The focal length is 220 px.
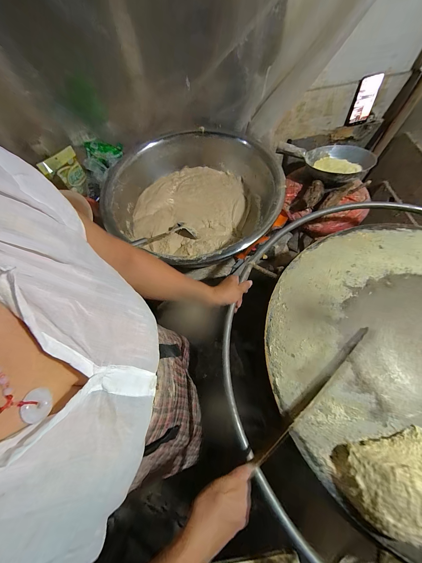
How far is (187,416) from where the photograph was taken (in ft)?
1.736

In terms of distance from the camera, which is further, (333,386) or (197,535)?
(333,386)

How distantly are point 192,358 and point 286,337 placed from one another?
0.918m

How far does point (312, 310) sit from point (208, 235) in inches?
18.20

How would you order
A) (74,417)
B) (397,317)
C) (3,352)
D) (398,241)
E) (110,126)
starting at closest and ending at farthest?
(3,352), (74,417), (397,317), (398,241), (110,126)

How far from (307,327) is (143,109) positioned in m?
0.944

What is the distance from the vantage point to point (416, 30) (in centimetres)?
71.2

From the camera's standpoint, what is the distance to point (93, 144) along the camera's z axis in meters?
0.869

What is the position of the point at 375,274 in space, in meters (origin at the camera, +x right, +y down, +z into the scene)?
(0.383, -0.016, 0.517)

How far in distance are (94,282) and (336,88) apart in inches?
43.23

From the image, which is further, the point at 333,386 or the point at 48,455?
the point at 333,386

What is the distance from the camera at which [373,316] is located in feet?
1.546

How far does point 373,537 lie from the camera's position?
342 millimetres

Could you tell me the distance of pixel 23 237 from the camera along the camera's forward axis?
0.605 ft

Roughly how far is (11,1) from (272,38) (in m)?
0.712

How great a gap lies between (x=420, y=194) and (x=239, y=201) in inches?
28.79

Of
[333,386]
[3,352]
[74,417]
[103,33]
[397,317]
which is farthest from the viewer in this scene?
[103,33]

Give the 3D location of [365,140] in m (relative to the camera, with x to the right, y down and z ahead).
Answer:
(0.662, -0.601, 0.948)

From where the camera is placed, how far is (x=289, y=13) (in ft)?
2.143

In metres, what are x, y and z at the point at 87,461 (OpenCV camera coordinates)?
(-0.097, 0.142, 0.175)

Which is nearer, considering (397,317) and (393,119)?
(397,317)

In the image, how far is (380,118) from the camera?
2.957ft

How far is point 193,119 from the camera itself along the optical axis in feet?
2.753
